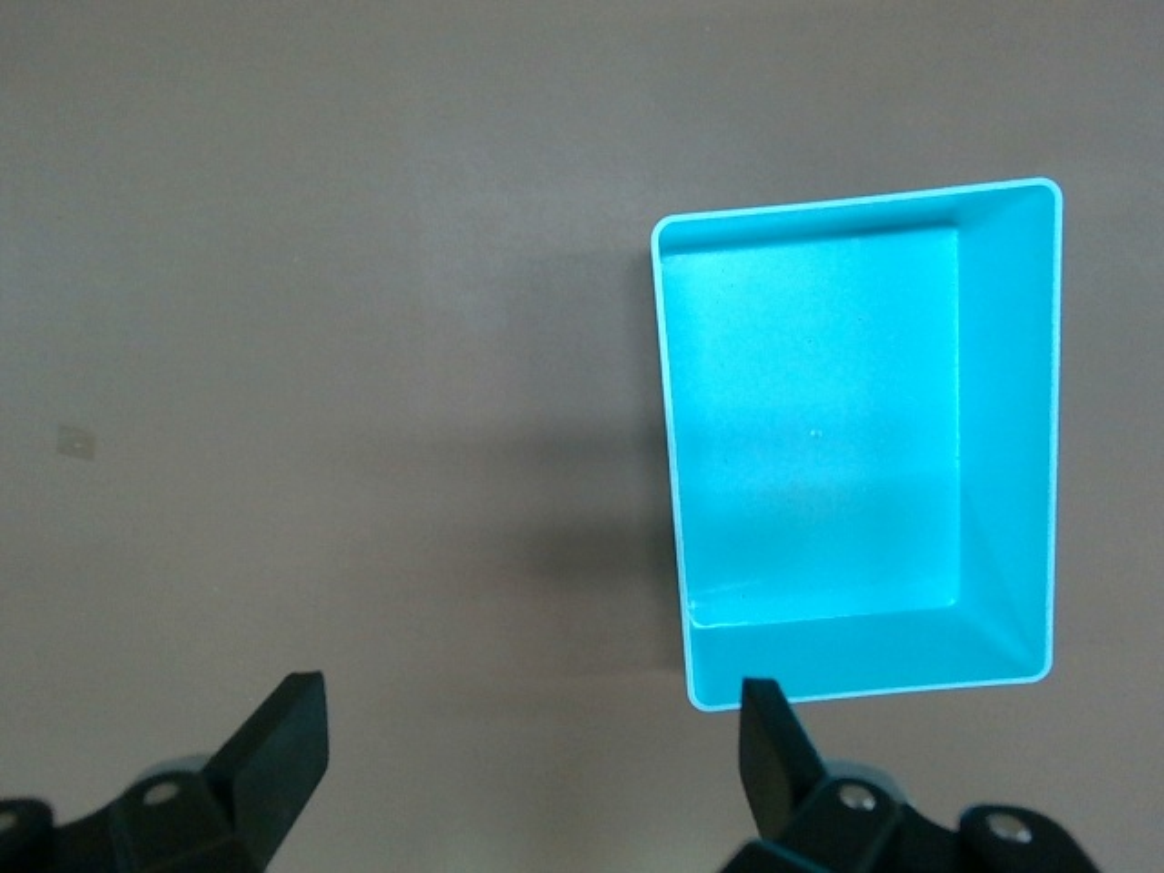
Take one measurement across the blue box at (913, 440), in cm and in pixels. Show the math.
Physical size ≈ 25.1 cm
Edge pixels: (671, 460), (1055, 429)
Apparent size = √((1055 - 671)² + (460 - 429)²) = 385 px
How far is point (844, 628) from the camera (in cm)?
54.3
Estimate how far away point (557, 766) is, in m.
0.585
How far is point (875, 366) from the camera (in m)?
0.524
